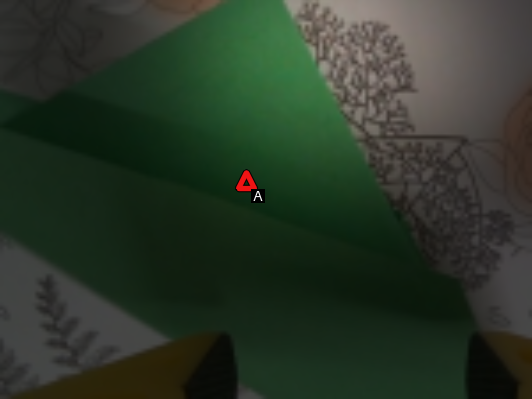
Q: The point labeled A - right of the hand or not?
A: no
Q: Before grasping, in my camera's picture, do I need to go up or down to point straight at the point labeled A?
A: up
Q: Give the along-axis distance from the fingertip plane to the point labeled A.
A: 4.3cm
